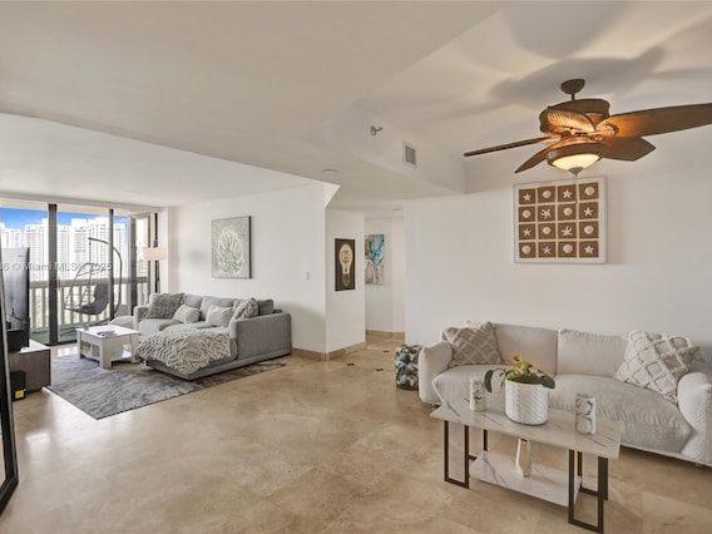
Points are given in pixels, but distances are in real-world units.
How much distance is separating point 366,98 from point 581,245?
2495mm

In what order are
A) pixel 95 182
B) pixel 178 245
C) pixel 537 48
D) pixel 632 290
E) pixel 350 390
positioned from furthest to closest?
pixel 178 245 > pixel 95 182 > pixel 350 390 > pixel 632 290 > pixel 537 48

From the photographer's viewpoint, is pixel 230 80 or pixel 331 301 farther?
pixel 331 301

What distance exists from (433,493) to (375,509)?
1.26 feet

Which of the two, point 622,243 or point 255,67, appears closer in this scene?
point 255,67

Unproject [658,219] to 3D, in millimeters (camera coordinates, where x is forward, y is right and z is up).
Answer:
(3423, 2610, 405)

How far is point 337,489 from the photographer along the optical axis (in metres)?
2.42

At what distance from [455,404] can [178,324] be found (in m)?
5.05

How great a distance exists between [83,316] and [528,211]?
764 centimetres

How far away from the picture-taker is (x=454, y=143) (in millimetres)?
3711

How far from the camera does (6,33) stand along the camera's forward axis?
53.8 inches

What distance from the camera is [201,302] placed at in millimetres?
6642

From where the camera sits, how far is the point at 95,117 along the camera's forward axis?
212 centimetres

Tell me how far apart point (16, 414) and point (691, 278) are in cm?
610

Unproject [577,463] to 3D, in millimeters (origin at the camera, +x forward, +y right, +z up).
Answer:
(2630, 1468, -1304)

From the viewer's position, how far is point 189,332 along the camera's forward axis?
192 inches

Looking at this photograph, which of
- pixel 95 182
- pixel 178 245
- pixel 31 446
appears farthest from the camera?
pixel 178 245

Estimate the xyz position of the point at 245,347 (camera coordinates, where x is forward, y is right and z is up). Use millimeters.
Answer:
(5146, -1457, -1061)

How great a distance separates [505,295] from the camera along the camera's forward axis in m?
4.18

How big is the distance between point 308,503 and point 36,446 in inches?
90.0

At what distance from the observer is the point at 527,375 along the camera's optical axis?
2348 millimetres

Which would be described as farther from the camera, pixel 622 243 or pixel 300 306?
pixel 300 306

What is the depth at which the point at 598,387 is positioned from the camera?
2.94 metres
